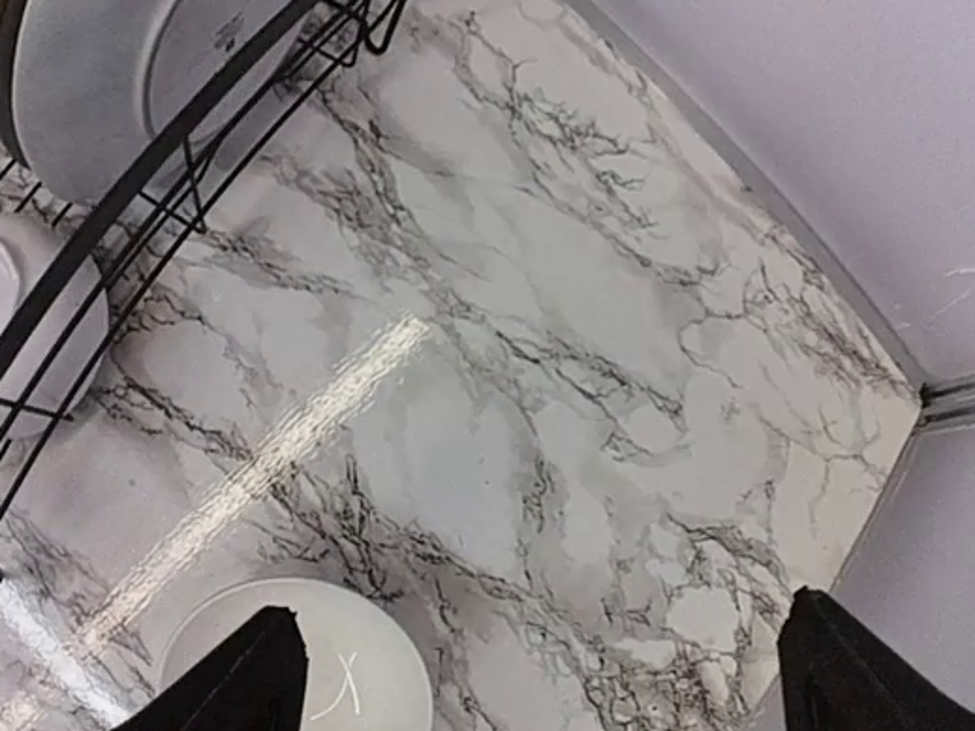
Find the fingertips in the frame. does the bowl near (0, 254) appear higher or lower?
In the frame, the bowl near (0, 254) appears higher than the fingertips.
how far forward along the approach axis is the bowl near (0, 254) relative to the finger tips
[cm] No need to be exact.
About 15 cm along the axis.
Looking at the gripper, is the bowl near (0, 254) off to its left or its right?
Left, that's it.
